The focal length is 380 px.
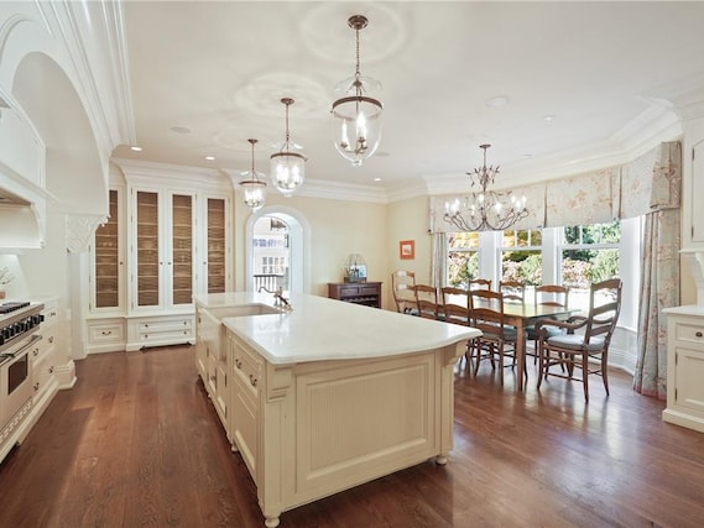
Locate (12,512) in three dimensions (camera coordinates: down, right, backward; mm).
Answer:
(1283, -1749, -1974)

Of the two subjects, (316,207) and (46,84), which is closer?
(46,84)

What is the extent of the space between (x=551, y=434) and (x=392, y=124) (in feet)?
10.0

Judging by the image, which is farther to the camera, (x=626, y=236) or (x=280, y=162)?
(x=626, y=236)

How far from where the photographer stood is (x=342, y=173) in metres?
6.04

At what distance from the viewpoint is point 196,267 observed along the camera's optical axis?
5806 millimetres

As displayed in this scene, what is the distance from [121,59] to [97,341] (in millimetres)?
4169

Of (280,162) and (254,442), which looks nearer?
(254,442)

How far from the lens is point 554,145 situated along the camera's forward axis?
4.45 metres

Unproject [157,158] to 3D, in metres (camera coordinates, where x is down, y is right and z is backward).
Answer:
(-1.42, -2.61, -5.13)

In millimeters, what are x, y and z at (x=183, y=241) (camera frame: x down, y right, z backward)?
(-338, -2543, -5757)

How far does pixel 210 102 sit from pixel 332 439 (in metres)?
2.87

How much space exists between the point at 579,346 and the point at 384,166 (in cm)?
343

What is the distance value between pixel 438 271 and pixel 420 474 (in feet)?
14.4

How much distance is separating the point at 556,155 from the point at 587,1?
10.2ft

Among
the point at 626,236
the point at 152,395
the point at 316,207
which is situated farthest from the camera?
the point at 316,207

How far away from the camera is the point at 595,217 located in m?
4.52

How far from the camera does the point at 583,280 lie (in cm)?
495

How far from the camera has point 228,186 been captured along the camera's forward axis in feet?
19.7

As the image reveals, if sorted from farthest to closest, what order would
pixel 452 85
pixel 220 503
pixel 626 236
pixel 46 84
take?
pixel 626 236, pixel 452 85, pixel 46 84, pixel 220 503

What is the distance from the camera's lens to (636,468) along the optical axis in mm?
2302

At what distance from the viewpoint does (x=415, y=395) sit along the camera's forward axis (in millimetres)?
2199

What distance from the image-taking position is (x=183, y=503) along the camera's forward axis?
2.02m
